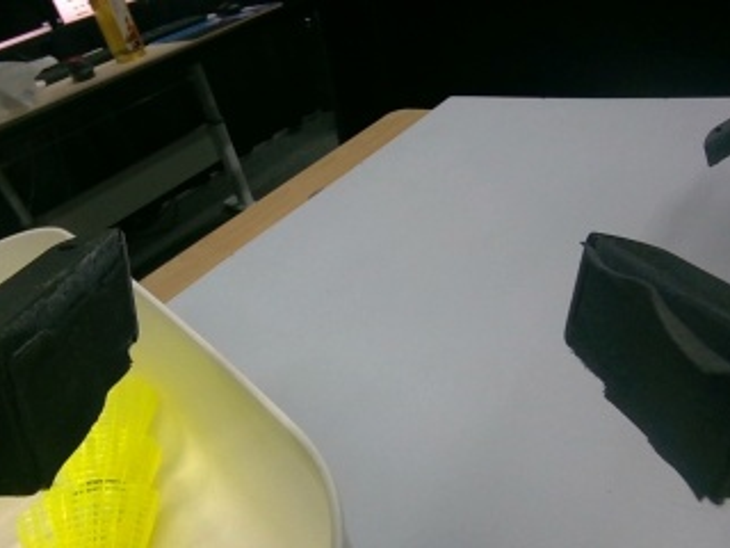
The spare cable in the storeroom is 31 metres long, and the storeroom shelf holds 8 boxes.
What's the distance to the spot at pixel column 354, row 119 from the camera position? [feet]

5.3 feet

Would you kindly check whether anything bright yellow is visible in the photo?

Yes, something bright yellow is visible in the photo.

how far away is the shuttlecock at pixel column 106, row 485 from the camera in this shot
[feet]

0.8 feet

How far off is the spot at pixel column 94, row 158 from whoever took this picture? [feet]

5.5 feet

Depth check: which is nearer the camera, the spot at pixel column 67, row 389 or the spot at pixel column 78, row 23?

the spot at pixel column 67, row 389

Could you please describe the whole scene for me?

Two dark gripper fingers reach in from the sides over a table with a plain, pale top. At the lower left, a whitish container holds bright yellow shuttlecocks. In the dim background, another table holds a bottle of yellowish liquid and some other items.

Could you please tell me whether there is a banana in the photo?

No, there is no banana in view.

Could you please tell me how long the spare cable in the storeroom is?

The spare cable is 31 metres long.

